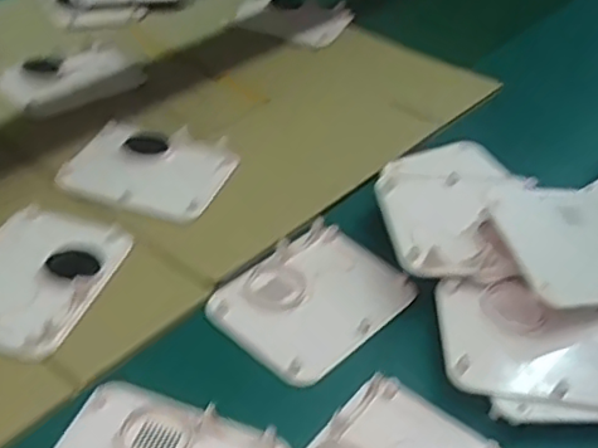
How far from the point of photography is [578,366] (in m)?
0.447

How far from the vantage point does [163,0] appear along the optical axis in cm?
83.6

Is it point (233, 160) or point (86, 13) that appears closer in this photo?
point (233, 160)

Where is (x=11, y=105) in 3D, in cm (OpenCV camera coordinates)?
(-26.2, -10.8, 65.4)

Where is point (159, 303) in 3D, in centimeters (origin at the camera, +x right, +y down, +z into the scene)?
(-9.4, 5.4, 47.8)

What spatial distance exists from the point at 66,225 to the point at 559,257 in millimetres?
348

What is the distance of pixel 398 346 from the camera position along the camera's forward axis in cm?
46.8

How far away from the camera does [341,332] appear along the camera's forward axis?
1.557ft

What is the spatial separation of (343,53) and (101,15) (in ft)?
0.889

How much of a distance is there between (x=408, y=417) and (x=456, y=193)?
0.179 m

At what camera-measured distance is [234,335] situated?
0.469 meters

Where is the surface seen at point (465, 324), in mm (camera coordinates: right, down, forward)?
(106, 65, 461)

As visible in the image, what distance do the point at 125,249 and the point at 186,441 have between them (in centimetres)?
16.5

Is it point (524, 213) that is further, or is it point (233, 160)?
point (233, 160)

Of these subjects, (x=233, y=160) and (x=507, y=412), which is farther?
(x=233, y=160)

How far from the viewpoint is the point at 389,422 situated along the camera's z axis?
16.72 inches

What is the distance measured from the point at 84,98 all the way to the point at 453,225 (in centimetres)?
36.6

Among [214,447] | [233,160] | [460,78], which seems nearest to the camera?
[214,447]

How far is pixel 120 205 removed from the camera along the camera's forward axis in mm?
549

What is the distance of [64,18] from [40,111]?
0.629 ft

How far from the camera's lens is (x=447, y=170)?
0.550 m

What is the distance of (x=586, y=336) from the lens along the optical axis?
0.474 meters

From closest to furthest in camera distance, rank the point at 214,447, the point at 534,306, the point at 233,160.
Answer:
1. the point at 214,447
2. the point at 534,306
3. the point at 233,160
